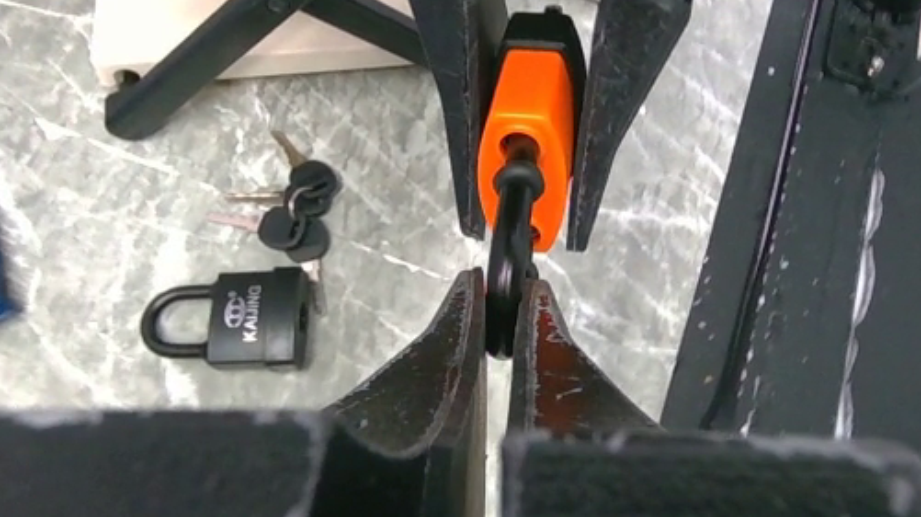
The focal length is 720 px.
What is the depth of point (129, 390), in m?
0.391
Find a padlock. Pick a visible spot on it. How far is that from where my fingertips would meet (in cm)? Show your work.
Where the fingertips would meet: pixel (513, 294), depth ≈ 14.9 cm
Padlock: pixel (260, 310), depth ≈ 39.2 cm
Forward = object depth − fingertip depth = 39.2 − 14.9 = 24.3 cm
Right of the fingertips ≈ -14.8 cm
Down from the fingertips ≈ 3.7 cm
Distance = √(forward² + right² + down²) = √(24.3² + (-14.8)² + 3.7²) = 28.7 cm
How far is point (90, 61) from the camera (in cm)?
47.6
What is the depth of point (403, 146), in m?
0.479
